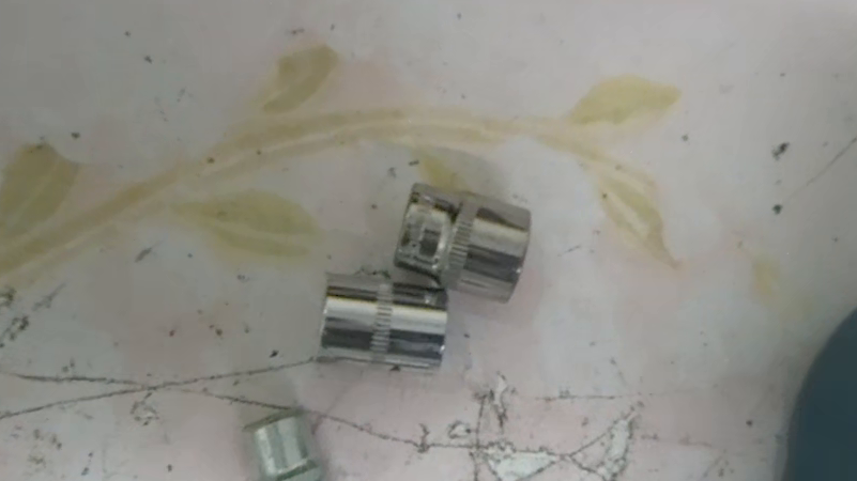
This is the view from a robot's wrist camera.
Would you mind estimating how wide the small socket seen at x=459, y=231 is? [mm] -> 25
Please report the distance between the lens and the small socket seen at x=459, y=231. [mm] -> 146
